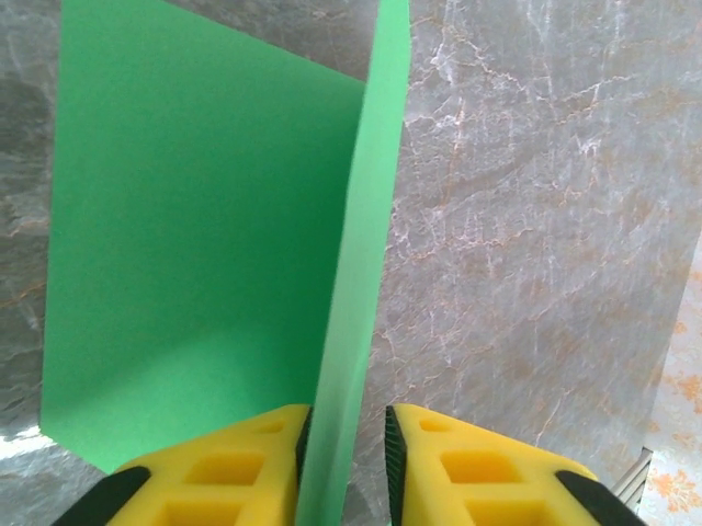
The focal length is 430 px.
Input: Tell me which of pixel [91, 267] and pixel [315, 170] sits nearer to the lens. Return JSON.
Output: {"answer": "pixel [91, 267]"}
Input: Tell me which of pixel [43, 343] and pixel [494, 219] sits nearer to the lens. Return JSON.
Output: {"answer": "pixel [43, 343]"}
Input: Tell me which of pixel [561, 233] and pixel [233, 105] sits nearer to the lens. Return JSON.
Output: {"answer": "pixel [233, 105]"}
Input: Measure the straight-line distance from pixel [561, 233] to pixel [315, 170]. (in centimeters) Return JSON.
Output: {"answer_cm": 18.2}
